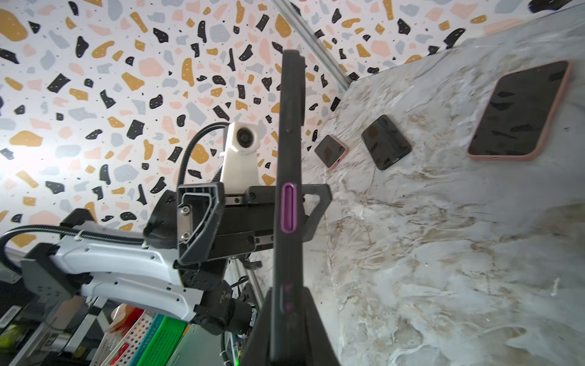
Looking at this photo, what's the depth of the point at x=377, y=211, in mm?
Close to 392 mm.

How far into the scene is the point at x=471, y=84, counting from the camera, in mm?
379 mm from the camera.

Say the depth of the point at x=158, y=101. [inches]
Depth: 25.0 in.

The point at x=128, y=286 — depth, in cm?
It's roughly 37.0 cm from the lens.

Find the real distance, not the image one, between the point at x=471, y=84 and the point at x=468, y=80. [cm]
1.7 cm

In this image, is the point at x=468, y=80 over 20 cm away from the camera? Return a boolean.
true

